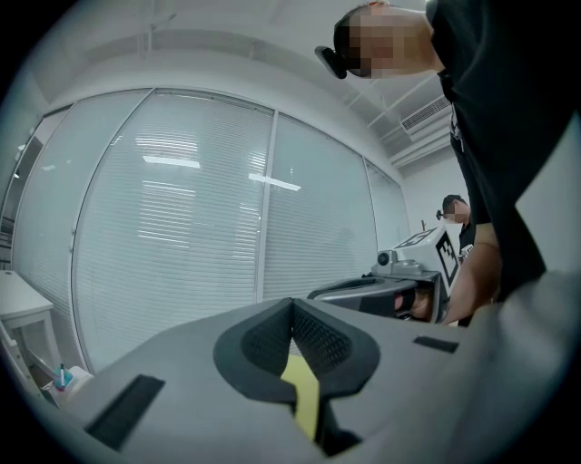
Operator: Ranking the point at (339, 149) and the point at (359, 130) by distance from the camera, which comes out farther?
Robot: point at (359, 130)
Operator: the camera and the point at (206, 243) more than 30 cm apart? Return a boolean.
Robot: true
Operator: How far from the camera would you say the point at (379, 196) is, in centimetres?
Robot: 143.2
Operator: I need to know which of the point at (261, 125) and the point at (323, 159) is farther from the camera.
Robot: point at (323, 159)
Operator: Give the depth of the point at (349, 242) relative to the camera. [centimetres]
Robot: 104.1
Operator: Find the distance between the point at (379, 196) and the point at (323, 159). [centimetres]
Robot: 85.1
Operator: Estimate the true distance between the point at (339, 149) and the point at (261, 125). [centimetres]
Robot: 81.7
